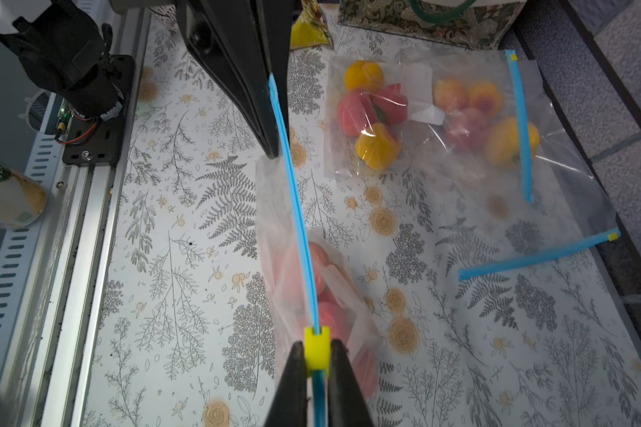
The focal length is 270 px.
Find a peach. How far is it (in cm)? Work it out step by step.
Pixel: (450, 93)
Endpoints: (445, 78), (454, 111)
Span in pixels = sqrt((454 - 445)^2 + (111 - 78)^2) = 34 px
Actual span ≈ 5.8 cm
Depth = focal length * actual span / span in pixels = 270 * 5.8 / 34 = 46.1 cm
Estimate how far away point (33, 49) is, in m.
0.291
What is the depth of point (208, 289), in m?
0.348
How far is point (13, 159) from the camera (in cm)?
38.3
